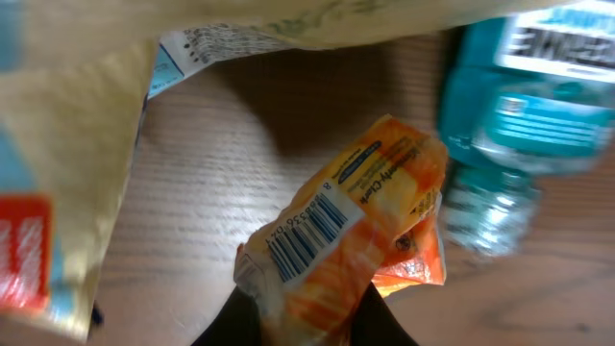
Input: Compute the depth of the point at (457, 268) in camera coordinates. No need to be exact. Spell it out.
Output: Seven inches
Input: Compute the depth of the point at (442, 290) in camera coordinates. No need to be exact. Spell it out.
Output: Eight inches
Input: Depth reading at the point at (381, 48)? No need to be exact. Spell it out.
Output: Five inches
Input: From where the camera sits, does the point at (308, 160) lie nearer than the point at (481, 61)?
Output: Nope
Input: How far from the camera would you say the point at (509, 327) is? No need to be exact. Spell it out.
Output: Nine inches
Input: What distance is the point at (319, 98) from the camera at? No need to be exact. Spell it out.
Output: Five inches
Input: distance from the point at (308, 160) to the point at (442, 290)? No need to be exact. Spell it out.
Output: Five inches
